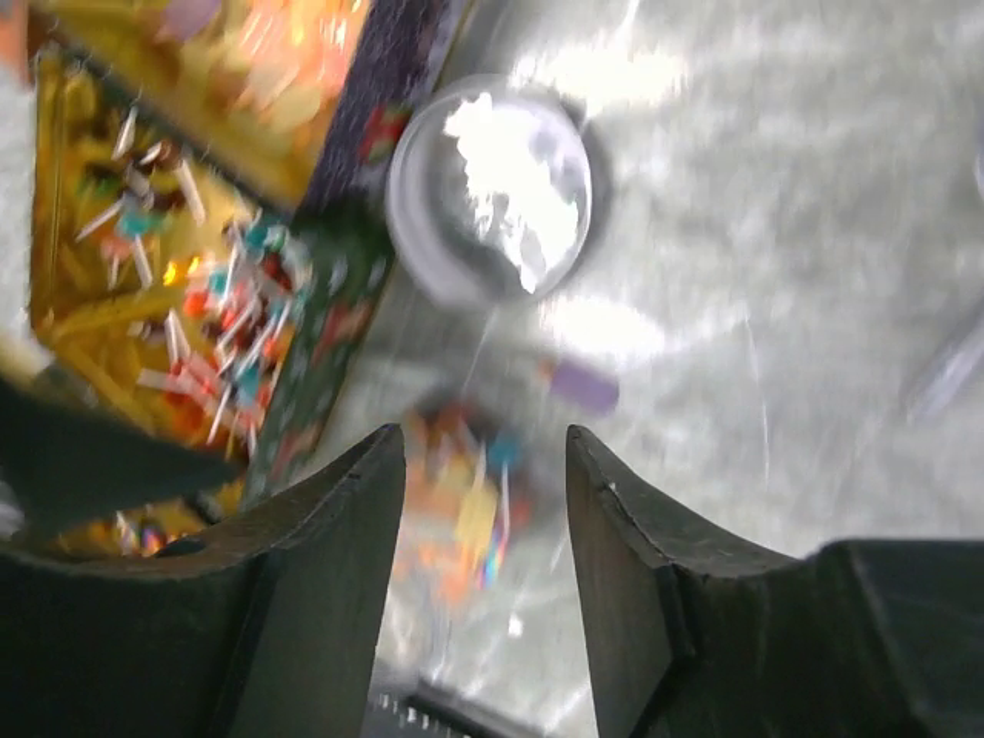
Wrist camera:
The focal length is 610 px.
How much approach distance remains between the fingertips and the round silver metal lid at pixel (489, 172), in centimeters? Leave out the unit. 13.2
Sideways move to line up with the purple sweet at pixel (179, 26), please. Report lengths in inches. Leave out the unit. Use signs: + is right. -5.6
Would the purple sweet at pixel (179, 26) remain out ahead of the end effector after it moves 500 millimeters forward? no
